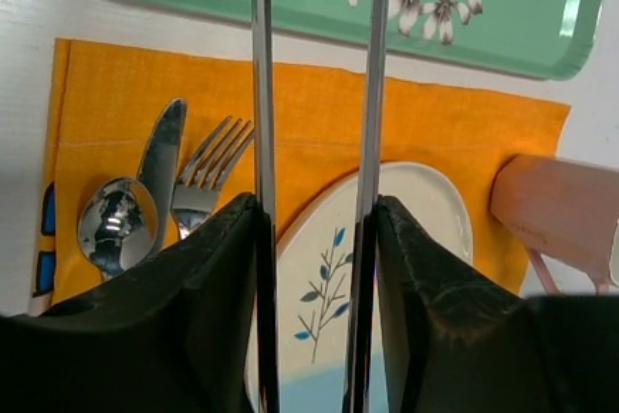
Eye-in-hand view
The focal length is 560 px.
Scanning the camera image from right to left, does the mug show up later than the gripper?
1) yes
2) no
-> 2
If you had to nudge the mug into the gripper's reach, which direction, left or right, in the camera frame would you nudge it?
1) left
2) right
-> 1
